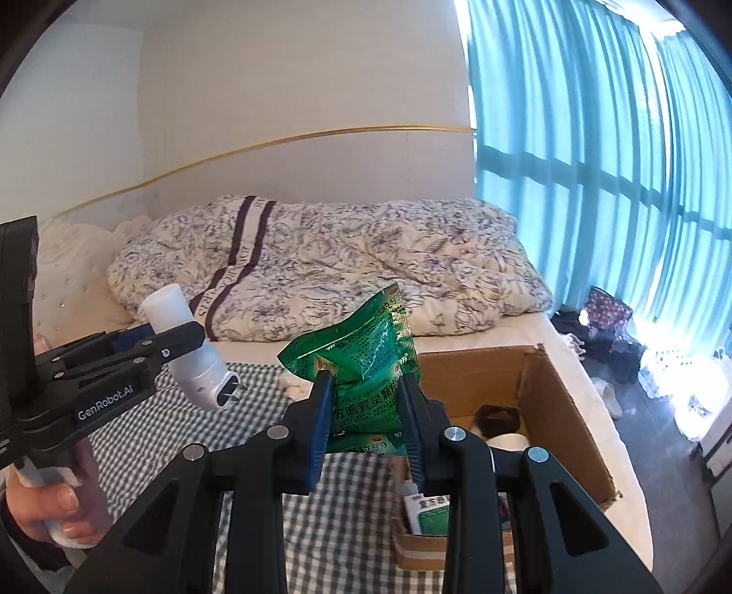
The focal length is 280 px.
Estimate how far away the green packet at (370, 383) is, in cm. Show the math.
Real size ≈ 5.7 cm
Edges: (338, 323), (396, 431)
Size in the image = √((396 − 338)² + (431 − 323)²) = 123 px
Distance from the camera = focal length × real size / size in the image = 280 × 5.7 / 123 = 13.0 cm
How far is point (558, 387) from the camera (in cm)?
30.5
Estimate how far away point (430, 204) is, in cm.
96.8
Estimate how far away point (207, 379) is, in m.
0.175
